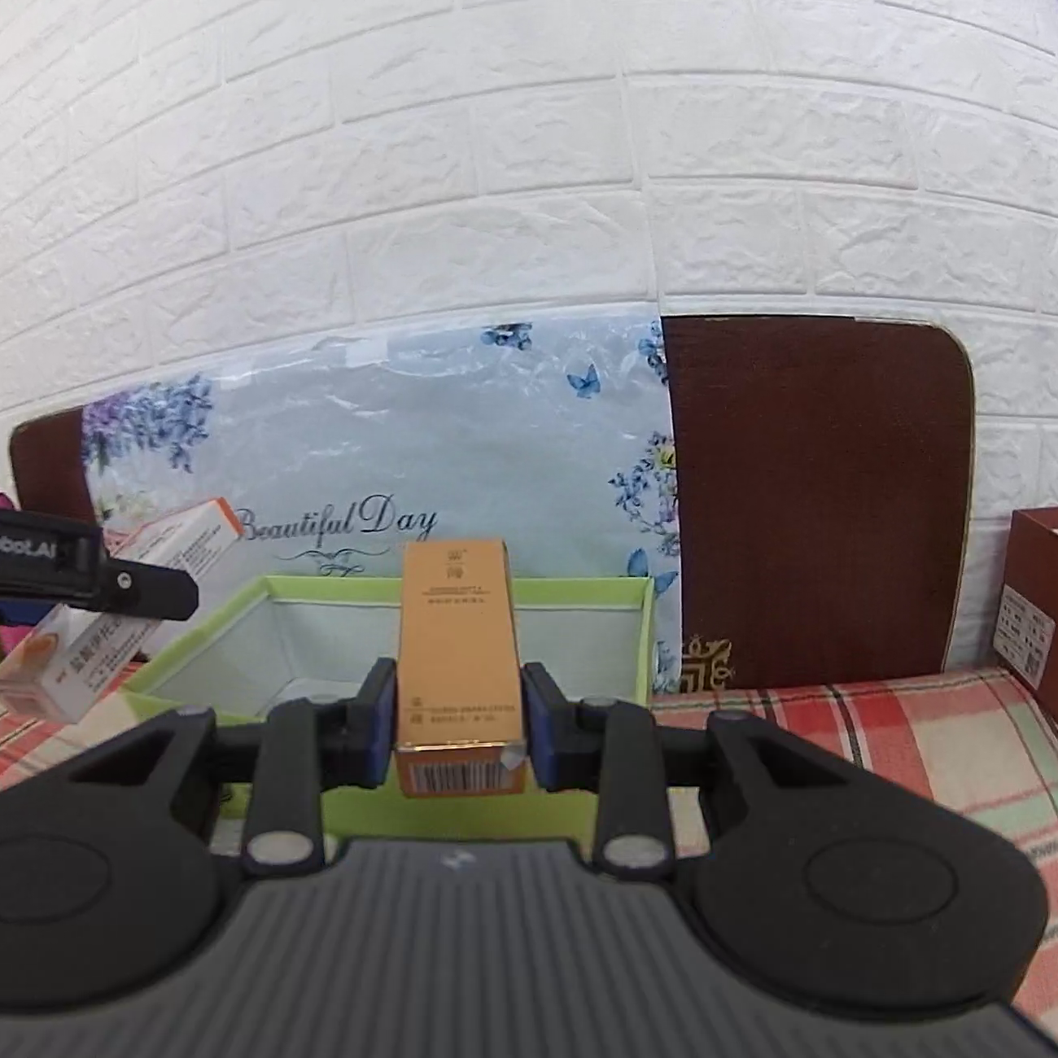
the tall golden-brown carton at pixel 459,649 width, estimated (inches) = 1.1
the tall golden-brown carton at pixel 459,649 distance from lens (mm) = 134
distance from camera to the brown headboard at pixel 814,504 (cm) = 32.3
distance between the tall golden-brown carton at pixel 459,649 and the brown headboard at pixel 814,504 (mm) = 291
